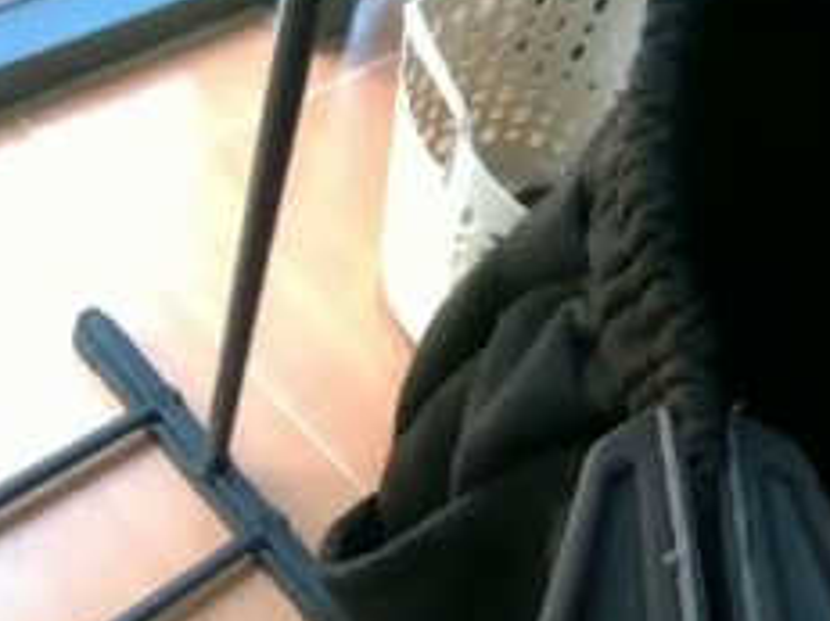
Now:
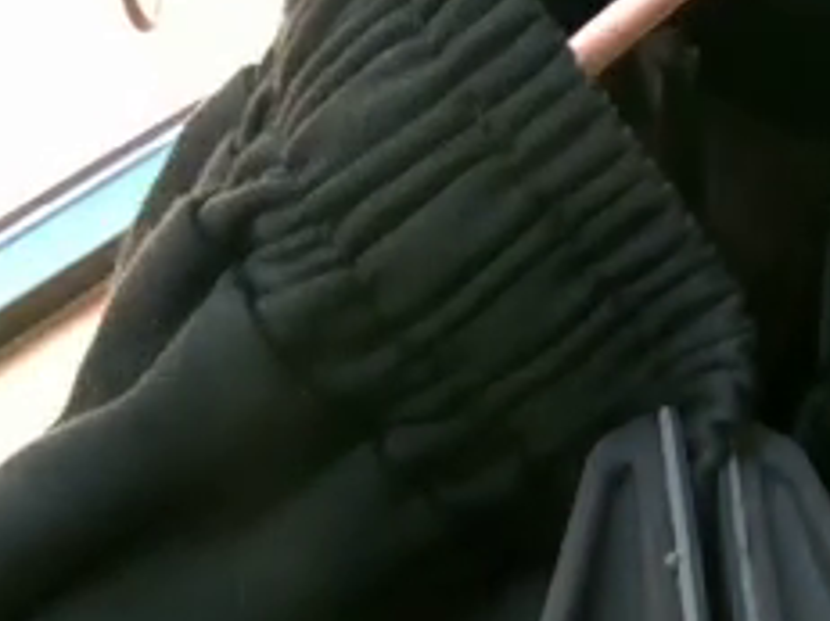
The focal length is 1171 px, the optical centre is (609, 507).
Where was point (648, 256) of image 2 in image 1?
moved
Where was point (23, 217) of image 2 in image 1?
out of view
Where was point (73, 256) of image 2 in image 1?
out of view
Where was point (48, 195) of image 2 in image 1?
out of view
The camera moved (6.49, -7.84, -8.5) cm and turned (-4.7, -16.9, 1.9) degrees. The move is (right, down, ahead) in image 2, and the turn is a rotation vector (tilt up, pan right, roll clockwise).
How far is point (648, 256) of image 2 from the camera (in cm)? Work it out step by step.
In image 1: it moved, so can't triangulate
Depth ~ 13.1 cm
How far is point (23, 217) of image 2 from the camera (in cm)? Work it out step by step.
In image 1: out of view, so can't triangulate
Depth ~ 124.3 cm
